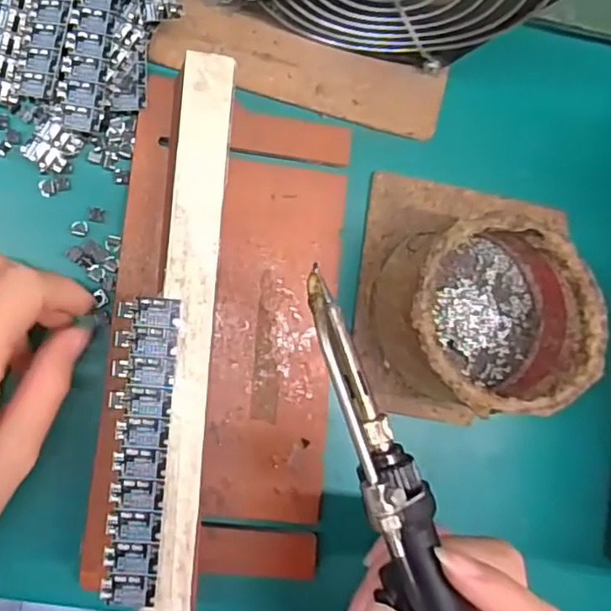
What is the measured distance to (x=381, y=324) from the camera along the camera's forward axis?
0.952 ft

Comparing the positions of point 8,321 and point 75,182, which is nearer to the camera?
point 8,321

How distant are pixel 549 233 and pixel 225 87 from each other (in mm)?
151

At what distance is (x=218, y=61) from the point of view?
0.229 meters

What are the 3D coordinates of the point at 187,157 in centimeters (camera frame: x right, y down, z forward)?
(-4.7, -5.9, 22.5)

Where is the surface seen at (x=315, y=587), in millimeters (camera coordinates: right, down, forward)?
(-1, 119, 280)

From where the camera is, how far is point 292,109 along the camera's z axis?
27.9 centimetres

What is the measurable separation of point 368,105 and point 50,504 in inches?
9.50

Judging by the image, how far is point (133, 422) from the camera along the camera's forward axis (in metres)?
0.216

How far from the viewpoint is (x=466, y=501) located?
0.330 m

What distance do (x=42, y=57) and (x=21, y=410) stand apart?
0.148m

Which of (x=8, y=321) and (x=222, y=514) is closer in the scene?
(x=8, y=321)

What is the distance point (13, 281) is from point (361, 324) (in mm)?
162

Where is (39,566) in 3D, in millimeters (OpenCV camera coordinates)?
(-120, 116, 259)

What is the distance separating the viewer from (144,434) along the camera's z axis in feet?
0.714

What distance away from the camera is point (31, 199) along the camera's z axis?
0.775 ft

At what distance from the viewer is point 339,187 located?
284 millimetres

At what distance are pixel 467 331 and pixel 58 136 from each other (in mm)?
202

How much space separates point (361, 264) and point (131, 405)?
131 millimetres

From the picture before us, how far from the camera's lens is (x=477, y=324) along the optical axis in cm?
29.7
